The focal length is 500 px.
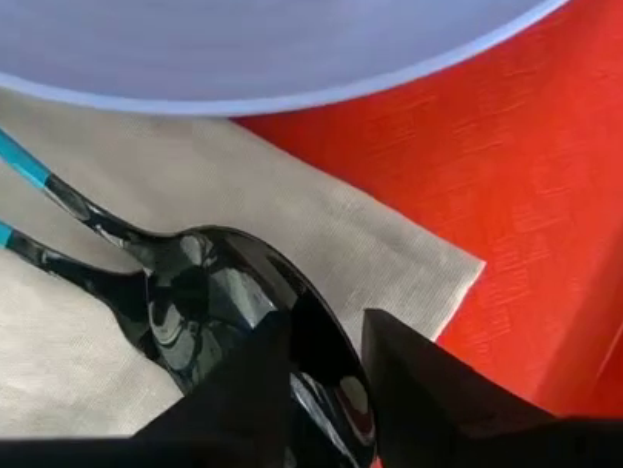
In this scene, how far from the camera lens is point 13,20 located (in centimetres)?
11.9

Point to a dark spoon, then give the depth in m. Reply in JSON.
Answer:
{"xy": [220, 297], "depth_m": 0.112}

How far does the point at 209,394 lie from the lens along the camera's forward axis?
0.067 metres

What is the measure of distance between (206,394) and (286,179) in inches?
2.77

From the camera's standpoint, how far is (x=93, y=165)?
0.122 meters

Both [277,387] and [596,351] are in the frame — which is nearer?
[277,387]

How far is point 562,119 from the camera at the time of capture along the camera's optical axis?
147 millimetres

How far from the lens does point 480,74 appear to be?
0.144 meters

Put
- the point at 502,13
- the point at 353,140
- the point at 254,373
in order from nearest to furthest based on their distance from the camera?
the point at 254,373
the point at 502,13
the point at 353,140

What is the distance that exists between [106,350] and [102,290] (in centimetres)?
1.5

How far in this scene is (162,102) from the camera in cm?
9.9

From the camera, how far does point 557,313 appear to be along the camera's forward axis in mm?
144

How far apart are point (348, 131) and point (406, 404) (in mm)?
83

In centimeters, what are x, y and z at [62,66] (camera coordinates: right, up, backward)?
(-5.6, 3.7, -10.8)

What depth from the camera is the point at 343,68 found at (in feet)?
0.363

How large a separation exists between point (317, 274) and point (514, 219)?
0.194 feet

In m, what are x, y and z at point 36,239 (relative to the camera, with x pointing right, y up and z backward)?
(-0.069, -0.001, -0.121)

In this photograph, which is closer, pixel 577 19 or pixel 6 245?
pixel 6 245
